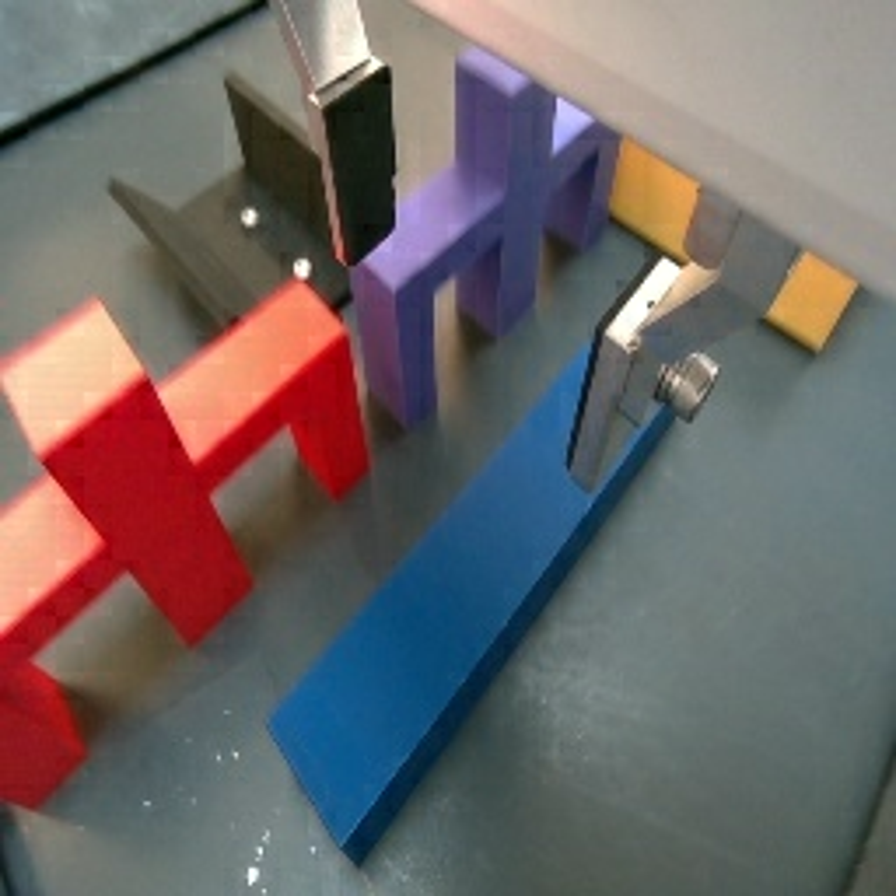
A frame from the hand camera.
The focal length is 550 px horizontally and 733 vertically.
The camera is 21 centimetres above the work surface.
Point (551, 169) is 6 centimetres above the work surface.
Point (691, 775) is 0 centimetres above the work surface.
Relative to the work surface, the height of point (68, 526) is 7 centimetres.
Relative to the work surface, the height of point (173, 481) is 7 centimetres.
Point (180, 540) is 5 centimetres above the work surface.
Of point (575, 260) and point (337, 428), point (575, 260) is lower.
